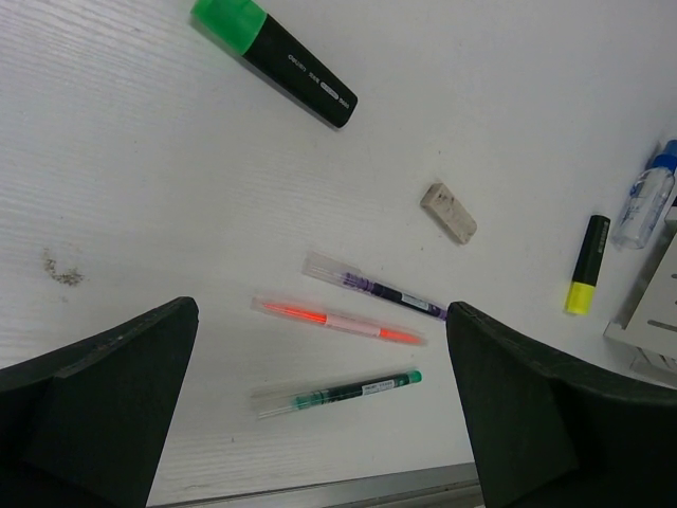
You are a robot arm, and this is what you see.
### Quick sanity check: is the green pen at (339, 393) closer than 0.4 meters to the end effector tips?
Yes

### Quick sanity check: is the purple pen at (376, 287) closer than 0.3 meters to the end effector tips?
Yes

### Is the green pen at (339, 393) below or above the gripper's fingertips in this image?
Below

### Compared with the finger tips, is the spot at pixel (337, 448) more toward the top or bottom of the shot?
Bottom

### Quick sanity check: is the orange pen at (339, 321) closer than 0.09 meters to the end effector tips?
No

